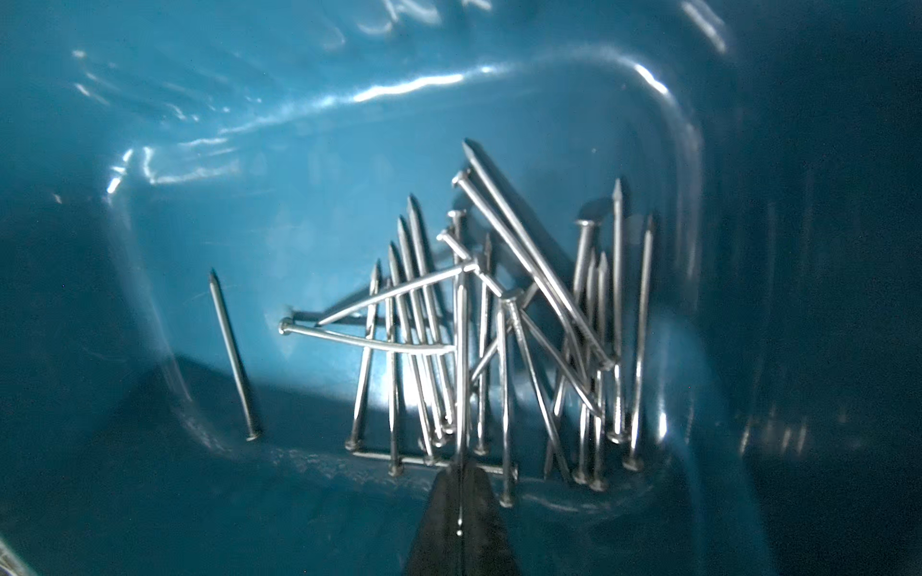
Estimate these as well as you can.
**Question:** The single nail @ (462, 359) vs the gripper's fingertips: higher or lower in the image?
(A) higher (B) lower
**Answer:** A

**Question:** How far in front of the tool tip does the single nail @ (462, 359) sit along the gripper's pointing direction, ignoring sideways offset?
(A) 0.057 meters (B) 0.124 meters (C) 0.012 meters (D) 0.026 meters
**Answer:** D

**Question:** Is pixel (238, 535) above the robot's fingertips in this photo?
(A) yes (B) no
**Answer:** B

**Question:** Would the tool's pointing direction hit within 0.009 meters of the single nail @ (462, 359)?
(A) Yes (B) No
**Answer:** B

